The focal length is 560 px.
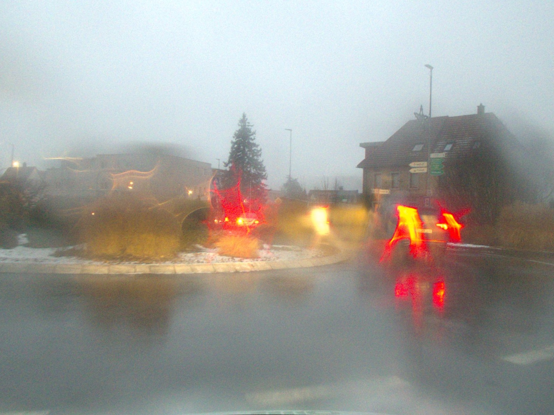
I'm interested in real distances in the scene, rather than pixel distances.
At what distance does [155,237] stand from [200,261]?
1.24 metres

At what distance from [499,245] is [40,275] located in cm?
2102

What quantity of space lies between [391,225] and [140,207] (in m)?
8.75

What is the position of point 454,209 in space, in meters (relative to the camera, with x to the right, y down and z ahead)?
(10.28, 0.13, 32.57)

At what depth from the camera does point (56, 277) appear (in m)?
10.7

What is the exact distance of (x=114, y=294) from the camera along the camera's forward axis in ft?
39.5

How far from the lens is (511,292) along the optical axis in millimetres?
25378

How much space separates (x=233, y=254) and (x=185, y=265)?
1.87m

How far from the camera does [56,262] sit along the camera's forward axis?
1090 cm

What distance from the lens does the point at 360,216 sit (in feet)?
108

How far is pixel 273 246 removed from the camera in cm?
1566

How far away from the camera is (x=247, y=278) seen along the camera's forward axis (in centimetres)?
1239

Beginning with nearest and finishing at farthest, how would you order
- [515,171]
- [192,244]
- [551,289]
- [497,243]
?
[192,244] < [551,289] < [497,243] < [515,171]

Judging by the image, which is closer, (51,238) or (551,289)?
(51,238)

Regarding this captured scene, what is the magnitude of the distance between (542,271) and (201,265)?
18.7 m

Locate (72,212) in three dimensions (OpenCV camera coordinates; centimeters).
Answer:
(-490, 12, 1330)

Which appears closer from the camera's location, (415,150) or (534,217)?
(534,217)

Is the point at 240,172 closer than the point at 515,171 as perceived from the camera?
No

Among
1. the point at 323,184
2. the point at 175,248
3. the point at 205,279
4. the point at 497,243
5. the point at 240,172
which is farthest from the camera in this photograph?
the point at 240,172

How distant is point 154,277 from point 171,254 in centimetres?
91

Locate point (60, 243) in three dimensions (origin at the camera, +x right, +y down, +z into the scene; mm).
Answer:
(-4692, 750, 12031)

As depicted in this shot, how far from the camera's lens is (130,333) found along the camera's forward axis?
12.1 m

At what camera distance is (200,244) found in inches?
553
